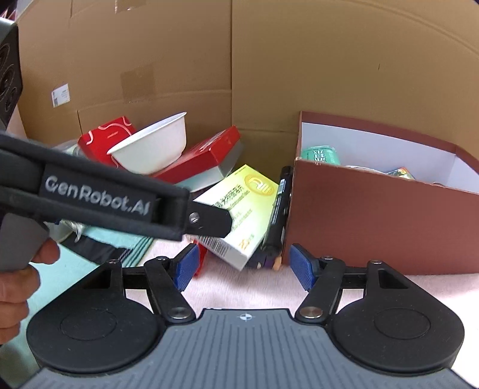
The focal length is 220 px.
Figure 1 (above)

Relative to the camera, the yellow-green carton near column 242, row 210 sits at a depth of 21 centimetres.
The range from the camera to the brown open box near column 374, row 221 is 15 centimetres.
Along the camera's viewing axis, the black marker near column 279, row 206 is 20 centimetres out.
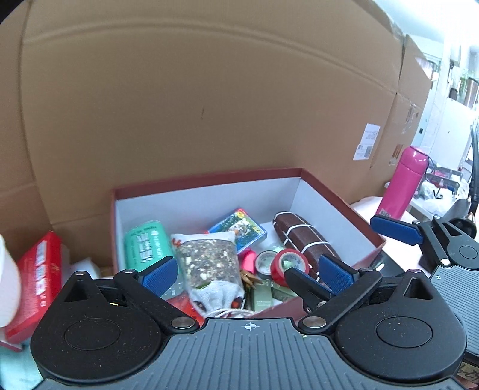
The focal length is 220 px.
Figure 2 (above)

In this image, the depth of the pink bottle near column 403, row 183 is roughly 39 centimetres.
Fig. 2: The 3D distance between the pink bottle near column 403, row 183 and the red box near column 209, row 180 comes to 39 centimetres.
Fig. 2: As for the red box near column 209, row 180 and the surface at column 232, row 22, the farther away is the red box near column 209, row 180.
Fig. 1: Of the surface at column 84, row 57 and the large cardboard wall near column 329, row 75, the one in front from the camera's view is the large cardboard wall near column 329, row 75.
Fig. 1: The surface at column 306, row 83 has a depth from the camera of 28 centimetres.
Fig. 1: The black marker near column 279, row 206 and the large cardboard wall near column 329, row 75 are 20 centimetres apart.
